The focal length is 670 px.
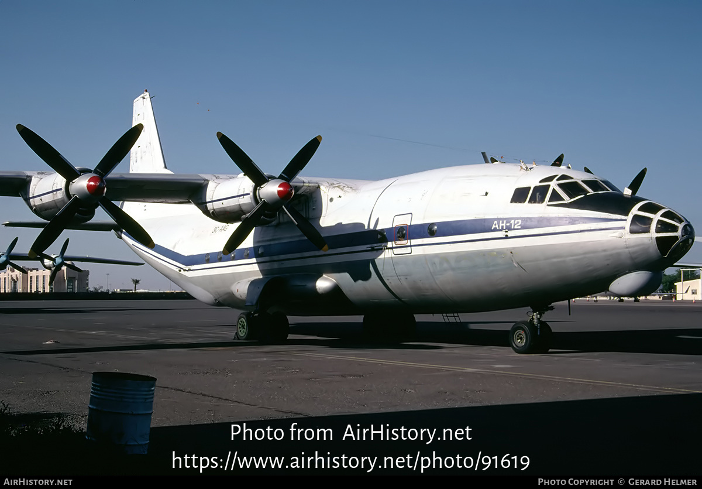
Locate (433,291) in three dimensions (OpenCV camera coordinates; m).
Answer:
(2.10, 1.19, 16.92)

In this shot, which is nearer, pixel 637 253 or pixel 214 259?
pixel 637 253

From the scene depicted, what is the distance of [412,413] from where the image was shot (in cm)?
829

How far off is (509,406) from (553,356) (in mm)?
7053

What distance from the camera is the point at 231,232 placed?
2344 cm

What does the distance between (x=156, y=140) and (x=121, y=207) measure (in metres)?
3.44

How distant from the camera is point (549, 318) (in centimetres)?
3912

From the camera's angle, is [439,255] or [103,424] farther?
[439,255]

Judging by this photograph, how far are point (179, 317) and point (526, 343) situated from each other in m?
27.6

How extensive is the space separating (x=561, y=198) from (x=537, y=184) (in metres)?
0.73

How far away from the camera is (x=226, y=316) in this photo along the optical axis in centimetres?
4125

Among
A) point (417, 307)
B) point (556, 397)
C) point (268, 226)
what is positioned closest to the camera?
point (556, 397)

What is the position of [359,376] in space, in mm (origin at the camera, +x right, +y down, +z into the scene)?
(151, 2348, 11922)

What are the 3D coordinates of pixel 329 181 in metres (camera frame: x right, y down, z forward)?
(-0.69, -1.97, 21.08)

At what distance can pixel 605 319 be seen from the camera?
35.9 meters

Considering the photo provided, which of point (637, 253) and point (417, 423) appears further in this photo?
point (637, 253)

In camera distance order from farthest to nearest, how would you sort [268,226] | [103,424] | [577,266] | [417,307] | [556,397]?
[268,226] → [417,307] → [577,266] → [556,397] → [103,424]

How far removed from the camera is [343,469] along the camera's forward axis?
5781mm

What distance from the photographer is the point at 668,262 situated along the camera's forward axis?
13.6 meters

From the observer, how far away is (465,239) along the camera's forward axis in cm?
1602

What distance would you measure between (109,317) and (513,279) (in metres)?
29.0

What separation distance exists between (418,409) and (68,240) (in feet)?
190

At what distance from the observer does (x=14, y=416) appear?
7.96m
